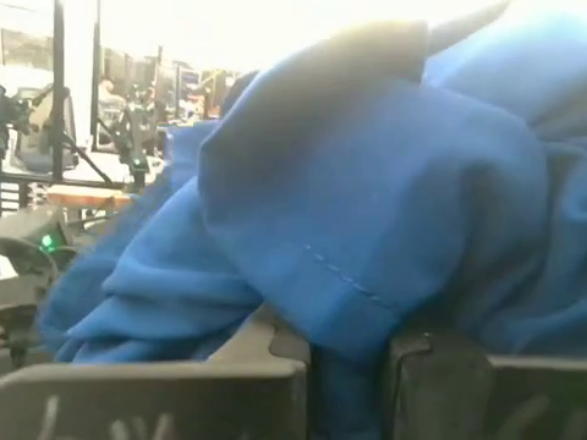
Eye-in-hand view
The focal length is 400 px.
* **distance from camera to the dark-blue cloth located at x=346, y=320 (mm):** 72
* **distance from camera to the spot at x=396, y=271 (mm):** 74
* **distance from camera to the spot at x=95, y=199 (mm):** 1696
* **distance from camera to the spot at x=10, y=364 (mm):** 373
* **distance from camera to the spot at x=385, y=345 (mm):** 68
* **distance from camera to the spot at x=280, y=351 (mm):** 61
